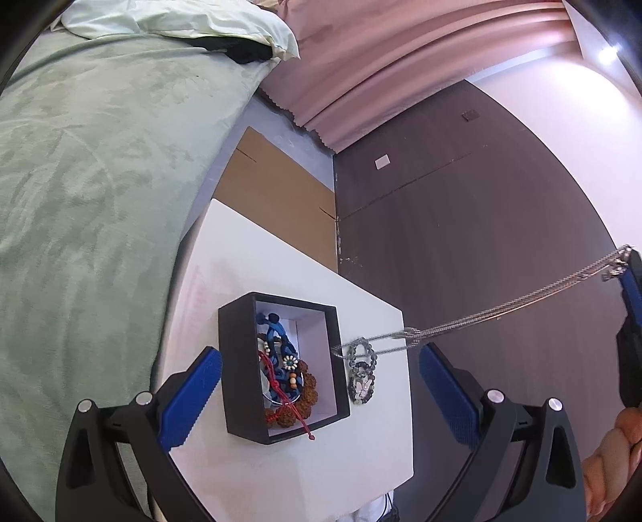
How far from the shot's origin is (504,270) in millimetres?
683

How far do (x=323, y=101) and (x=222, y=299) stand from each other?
4.929 ft

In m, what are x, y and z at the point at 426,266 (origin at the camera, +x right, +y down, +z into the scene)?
(0.418, -0.036, 0.920)

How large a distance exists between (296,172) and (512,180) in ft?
3.60

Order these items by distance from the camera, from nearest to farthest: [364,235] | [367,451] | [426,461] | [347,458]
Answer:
[347,458], [367,451], [426,461], [364,235]

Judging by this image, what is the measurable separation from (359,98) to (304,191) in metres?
0.74

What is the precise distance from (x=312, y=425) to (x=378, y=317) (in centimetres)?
28.8

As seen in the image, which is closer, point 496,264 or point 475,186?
point 496,264

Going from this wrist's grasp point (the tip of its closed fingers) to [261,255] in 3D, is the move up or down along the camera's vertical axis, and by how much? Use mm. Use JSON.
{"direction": "up", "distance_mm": 58}

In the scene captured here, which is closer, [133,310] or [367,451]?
[133,310]

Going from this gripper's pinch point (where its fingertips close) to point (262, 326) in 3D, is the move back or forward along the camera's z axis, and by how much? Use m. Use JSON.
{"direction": "forward", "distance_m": 0.091}

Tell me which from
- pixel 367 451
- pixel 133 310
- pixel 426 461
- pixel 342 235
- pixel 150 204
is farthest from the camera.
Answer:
pixel 342 235

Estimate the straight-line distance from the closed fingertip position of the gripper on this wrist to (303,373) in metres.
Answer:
0.12

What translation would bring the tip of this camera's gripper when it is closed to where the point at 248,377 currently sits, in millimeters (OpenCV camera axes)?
(-53, 42, 37)

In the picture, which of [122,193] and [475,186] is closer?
[122,193]

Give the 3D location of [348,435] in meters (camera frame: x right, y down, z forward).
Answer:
(0.037, 0.218, 0.284)

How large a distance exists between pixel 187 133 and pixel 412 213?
1.01m

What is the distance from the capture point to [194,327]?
0.19 m

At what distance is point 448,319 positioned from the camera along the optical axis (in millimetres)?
777

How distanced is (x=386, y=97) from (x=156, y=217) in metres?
1.58

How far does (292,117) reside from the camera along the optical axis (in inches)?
58.51

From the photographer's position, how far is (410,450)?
37.9cm

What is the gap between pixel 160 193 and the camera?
20.4cm

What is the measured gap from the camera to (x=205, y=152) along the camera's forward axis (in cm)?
27.5

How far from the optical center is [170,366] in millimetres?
163

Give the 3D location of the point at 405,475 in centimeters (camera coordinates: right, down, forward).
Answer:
(16.3, 38.7, 33.9)

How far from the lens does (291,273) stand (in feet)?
1.03
